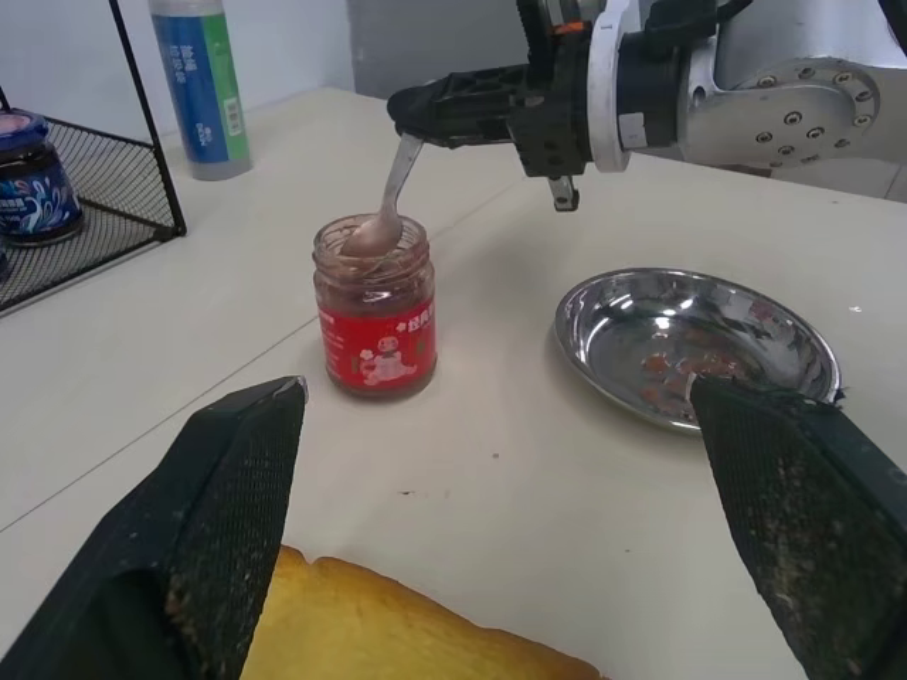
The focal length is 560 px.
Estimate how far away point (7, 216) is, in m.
0.384
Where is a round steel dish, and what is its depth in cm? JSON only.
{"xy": [641, 332], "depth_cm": 32.2}
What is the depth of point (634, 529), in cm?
22.3
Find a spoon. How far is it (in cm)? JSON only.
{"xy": [376, 237], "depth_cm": 25.5}
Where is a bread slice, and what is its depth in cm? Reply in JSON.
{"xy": [337, 622], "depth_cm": 17.3}
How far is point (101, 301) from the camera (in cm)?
35.2
